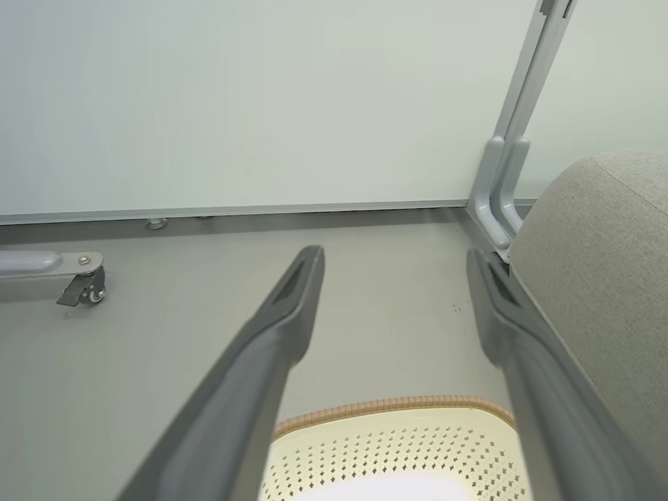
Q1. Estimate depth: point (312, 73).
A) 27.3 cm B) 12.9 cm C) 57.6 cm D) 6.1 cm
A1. C)

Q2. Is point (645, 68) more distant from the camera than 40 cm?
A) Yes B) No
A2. A)

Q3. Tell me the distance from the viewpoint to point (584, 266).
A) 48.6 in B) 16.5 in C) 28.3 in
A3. B)

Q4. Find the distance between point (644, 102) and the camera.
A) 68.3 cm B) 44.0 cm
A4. A)

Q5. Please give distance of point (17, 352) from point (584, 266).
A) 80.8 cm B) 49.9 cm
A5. A)

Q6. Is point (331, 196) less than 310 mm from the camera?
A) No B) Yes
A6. A)

